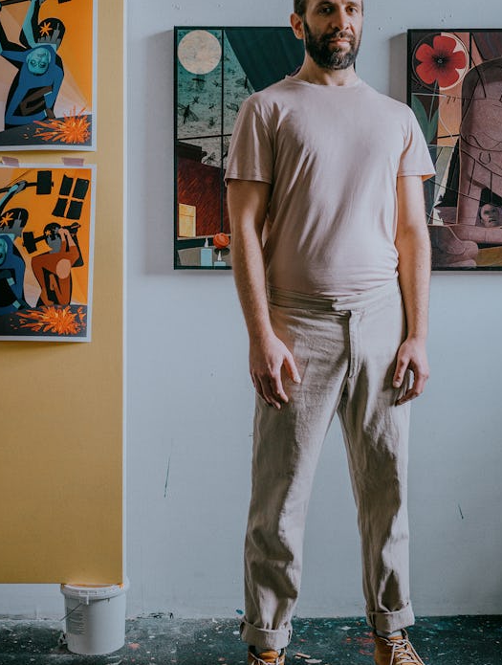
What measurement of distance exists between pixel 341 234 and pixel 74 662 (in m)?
1.25

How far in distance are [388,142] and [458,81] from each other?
0.58 metres

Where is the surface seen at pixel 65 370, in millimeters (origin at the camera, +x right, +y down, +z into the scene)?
(-495, 102, 1975)

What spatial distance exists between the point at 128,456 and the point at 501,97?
147cm

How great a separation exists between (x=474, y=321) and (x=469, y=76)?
690mm

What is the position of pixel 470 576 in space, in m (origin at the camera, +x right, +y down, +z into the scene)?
(0.64, 0.71, 2.13)

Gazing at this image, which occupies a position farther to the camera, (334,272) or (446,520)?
(446,520)

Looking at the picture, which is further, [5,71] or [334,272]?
[5,71]

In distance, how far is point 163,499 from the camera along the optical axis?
84.1 inches

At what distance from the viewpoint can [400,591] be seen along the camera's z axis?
169cm

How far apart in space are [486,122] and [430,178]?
21 centimetres

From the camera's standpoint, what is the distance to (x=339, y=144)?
159 centimetres

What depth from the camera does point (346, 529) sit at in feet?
7.00

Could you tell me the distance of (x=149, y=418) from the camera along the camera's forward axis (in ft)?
6.99

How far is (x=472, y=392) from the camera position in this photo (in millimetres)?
2132

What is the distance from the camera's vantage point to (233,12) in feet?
6.76

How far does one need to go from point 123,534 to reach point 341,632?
659mm

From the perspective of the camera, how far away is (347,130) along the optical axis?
5.24ft

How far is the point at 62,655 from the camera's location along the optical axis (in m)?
1.90

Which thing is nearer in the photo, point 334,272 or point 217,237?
point 334,272

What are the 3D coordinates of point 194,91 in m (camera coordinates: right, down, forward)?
(-0.16, -0.67, 2.06)
